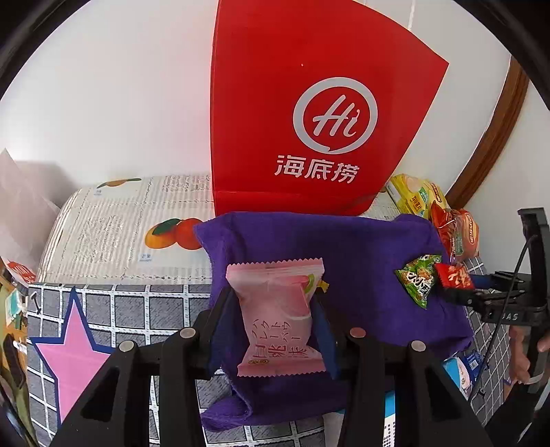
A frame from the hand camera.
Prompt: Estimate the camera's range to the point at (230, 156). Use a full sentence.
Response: The camera sees the point at (230, 156) at a depth of 19.2 centimetres.

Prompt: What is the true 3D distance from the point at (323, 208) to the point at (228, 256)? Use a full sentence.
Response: The point at (323, 208) and the point at (228, 256) are 14.1 centimetres apart.

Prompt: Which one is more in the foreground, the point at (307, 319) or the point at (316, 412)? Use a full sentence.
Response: The nearer to the camera, of the point at (307, 319) and the point at (316, 412), is the point at (307, 319).

